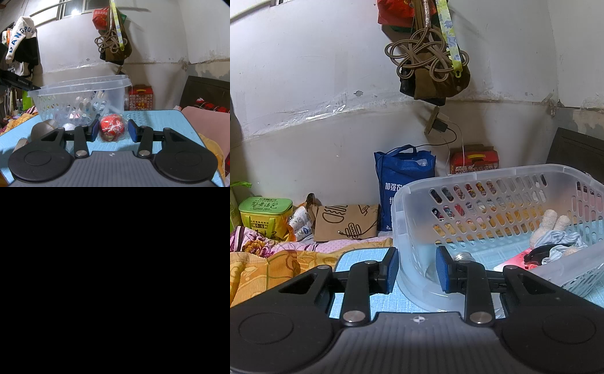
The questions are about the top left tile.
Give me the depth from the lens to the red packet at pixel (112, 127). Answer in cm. 11.7
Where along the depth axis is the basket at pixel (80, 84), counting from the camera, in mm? 195
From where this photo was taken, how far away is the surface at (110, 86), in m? 0.196
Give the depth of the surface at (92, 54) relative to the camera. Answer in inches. 41.9
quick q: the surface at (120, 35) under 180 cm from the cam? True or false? true
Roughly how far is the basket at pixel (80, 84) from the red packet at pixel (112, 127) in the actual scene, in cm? 11.3
